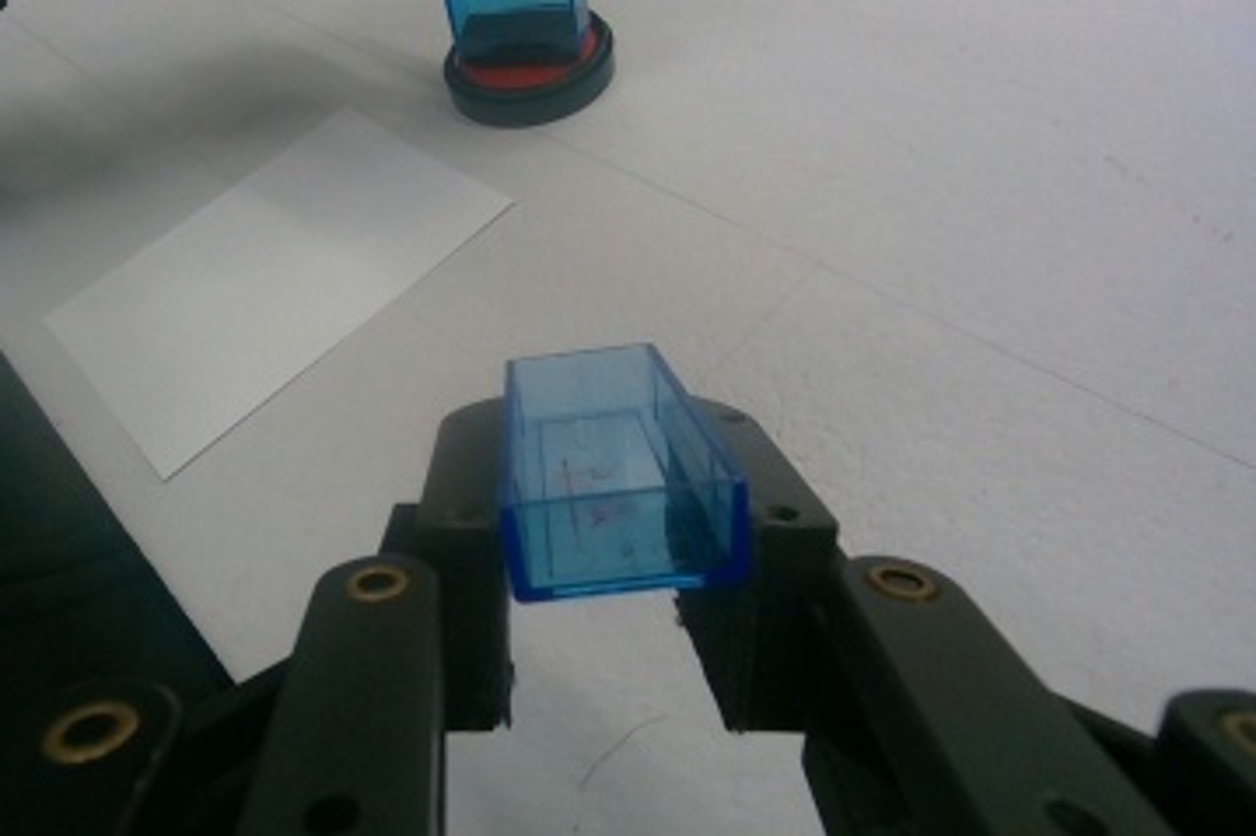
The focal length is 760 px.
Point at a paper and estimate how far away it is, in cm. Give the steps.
Pixel: (222, 309)
Edges: (105, 400), (418, 153)
Size in the image = √((418 - 105)² + (400 - 153)²) = 399 px
Real size ≈ 14.5 cm
Depth = focal length · real size / size in the image = 760 · 14.5 / 399 = 27.6 cm
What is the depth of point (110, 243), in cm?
30.2
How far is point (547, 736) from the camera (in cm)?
16.9
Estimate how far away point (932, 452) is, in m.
0.19
